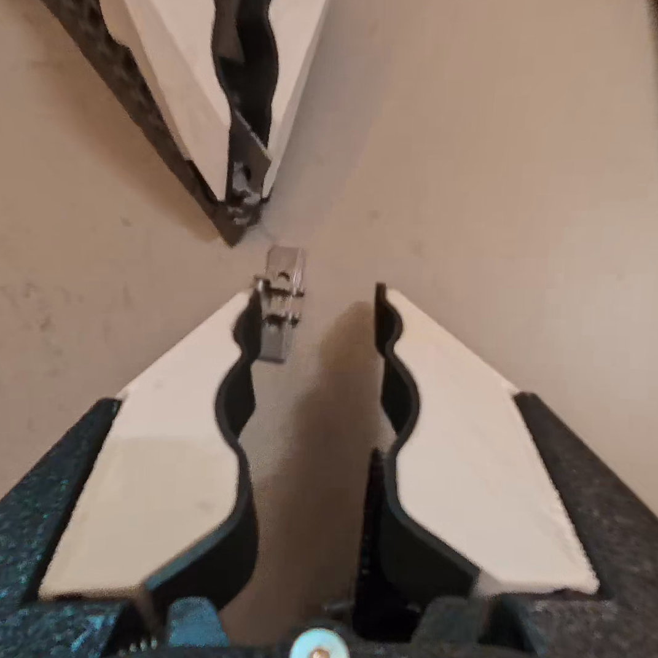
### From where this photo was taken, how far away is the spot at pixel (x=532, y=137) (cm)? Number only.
17.0

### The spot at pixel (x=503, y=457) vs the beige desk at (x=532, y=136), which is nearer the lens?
spot at pixel (x=503, y=457)

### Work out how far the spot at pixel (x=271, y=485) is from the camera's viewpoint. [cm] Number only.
15.9

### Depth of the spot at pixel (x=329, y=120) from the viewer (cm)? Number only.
17.9

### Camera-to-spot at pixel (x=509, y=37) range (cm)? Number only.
17.7

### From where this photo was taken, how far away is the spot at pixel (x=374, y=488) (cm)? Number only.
15.5

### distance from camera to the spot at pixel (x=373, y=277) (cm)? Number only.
16.8

